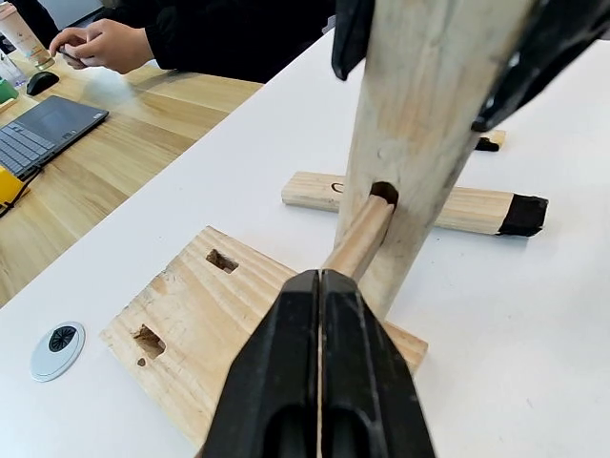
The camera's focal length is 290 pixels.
The distance from the seat board seen at [192, 325] to the crossbar seen at [361, 239] is 16.2 cm.
Comparing how far the crossbar seen at [361, 239] and the surface at [490, 298] are from the camera, the nearer is the crossbar seen at [361, 239].
The seat board seen at [192, 325] lies at roughly 21.3 cm from the camera.
Between the leg seen at [419, 143] and the surface at [521, 382], the one that comes first in depth is the leg seen at [419, 143].
The real-world distance between the surface at [591, 353] and the surface at [521, 382] is approximately 5.1 cm.
Measured from the camera, the farther of the surface at [354, 234] and the surface at [591, 353] is the surface at [591, 353].
Measured point to point, the surface at [490, 298] and the leg seen at [419, 143] are 17.1 cm apart.
